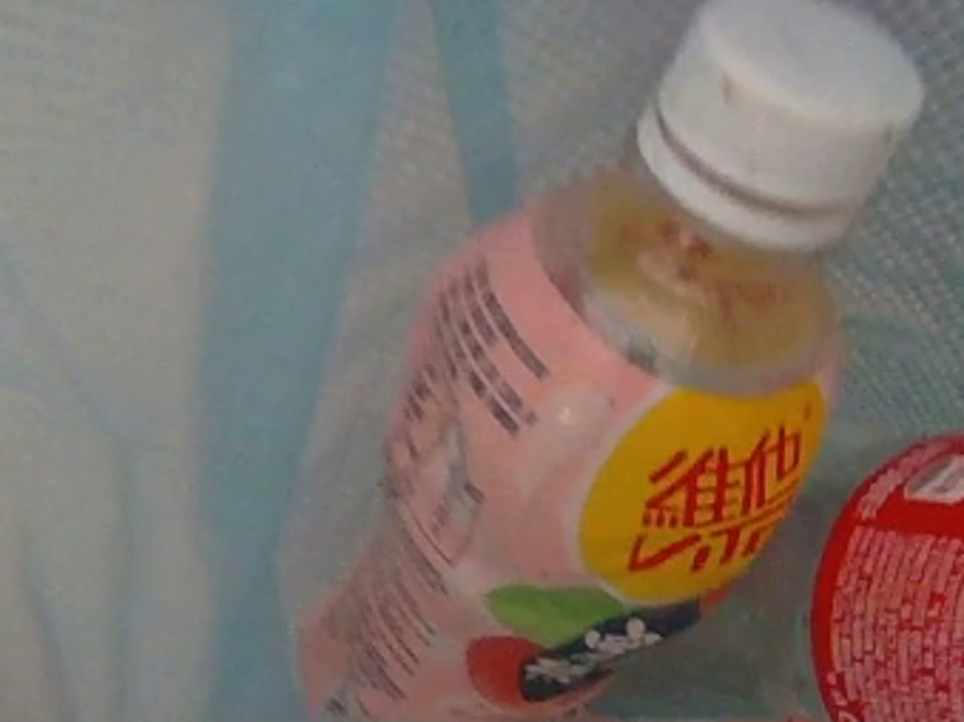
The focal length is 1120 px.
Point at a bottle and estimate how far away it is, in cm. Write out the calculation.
Location: (607, 424)
Edges: (428, 299), (815, 451)
Apparent size = √((815 − 428)² + (451 − 299)²) = 416 px
Real size ≈ 6.0 cm
Distance = focal length × real size ÷ apparent size = 1120 × 6.0 ÷ 416 = 16.2 cm
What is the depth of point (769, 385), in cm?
14.7
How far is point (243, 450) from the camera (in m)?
0.179
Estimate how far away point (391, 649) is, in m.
0.198
